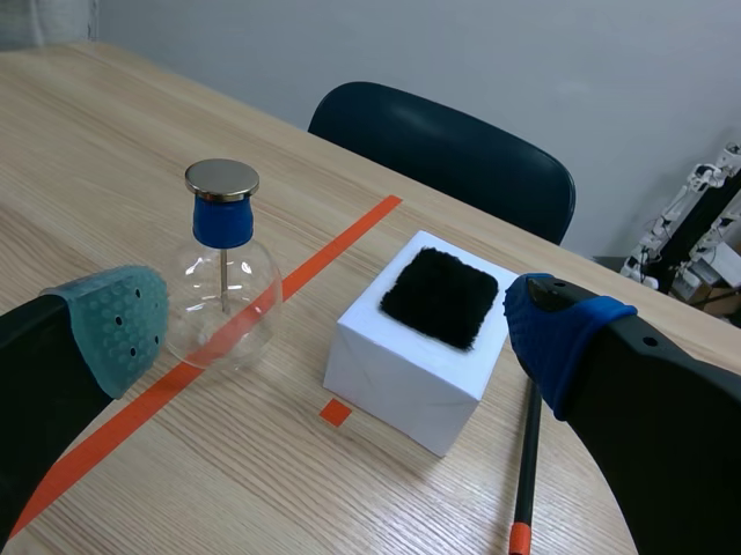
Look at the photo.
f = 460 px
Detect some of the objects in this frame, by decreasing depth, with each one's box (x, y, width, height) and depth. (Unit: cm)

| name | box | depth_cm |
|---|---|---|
| dark blue chair | [308, 82, 267, 162] | 68.2 |
| black fur patch | [380, 247, 118, 103] | 35.7 |
| clear glass flask | [167, 158, 116, 210] | 31.6 |
| white box | [324, 231, 192, 226] | 31.4 |
| black stick | [509, 382, 33, 173] | 28.3 |

